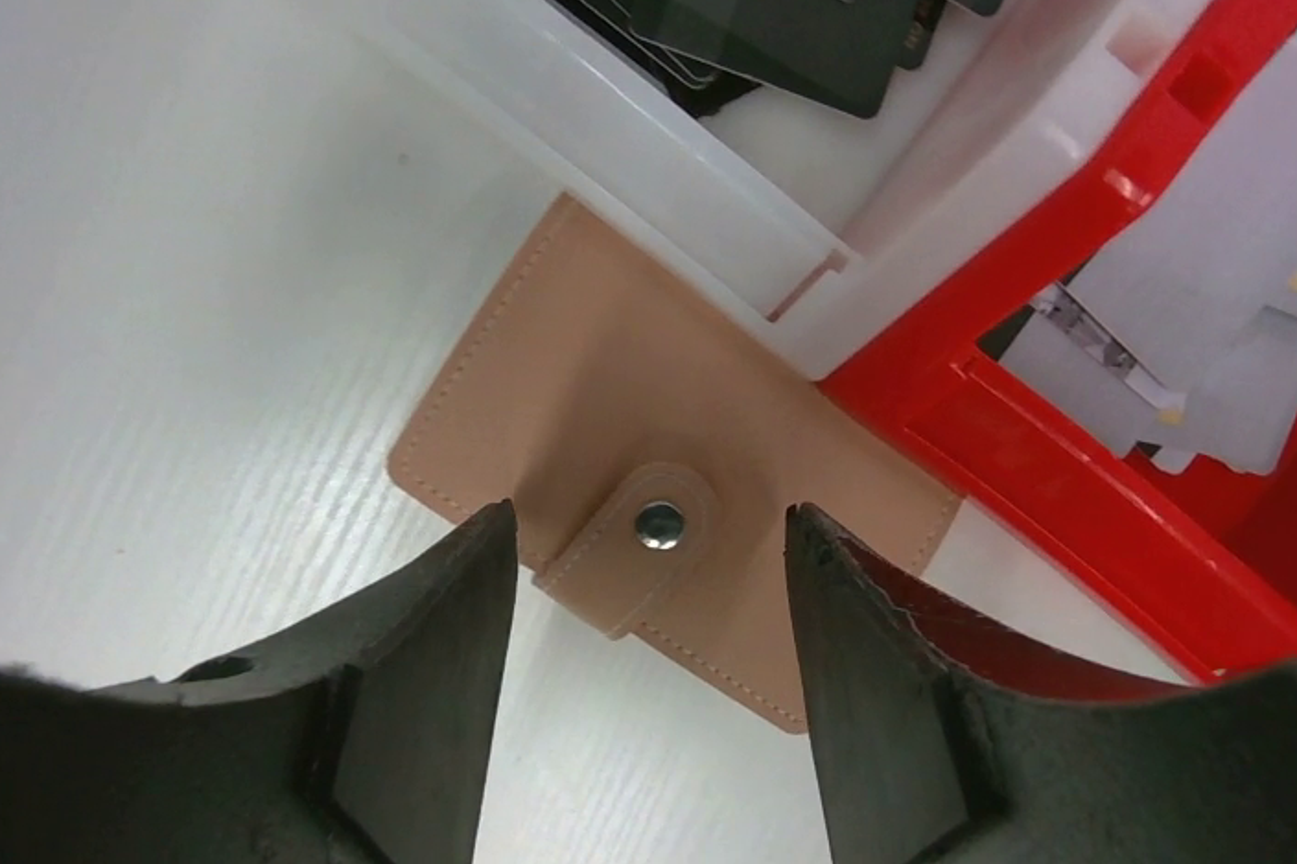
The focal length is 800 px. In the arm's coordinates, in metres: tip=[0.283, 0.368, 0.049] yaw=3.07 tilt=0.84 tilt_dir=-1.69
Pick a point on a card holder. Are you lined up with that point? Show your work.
Card holder: pixel (610, 411)
Going straight down, the gripper lands at: (648, 513)
Error right in the picture: about -0.007 m
Error up in the picture: about 0.020 m
Picture right, in the arm's axes = (cos(yaw), sin(yaw)) = (cos(3.07), sin(3.07)) = (-0.997, 0.072)
Picture up, in the arm's axes = (-sin(yaw), cos(yaw)) = (-0.072, -0.997)
Move = error right * picture right + error up * picture up = -0.007 * (-0.997, 0.072) + 0.020 * (-0.072, -0.997) = (0.006, -0.020) m
Goal = tip + move = (0.283, 0.368) + (0.006, -0.020) = (0.289, 0.348) m
Distance to move = sqrt(0.006^2 + (-0.020)^2) = 0.021 m
Lined up (within 0.02 m)? 0.021 >= 0.02, so no
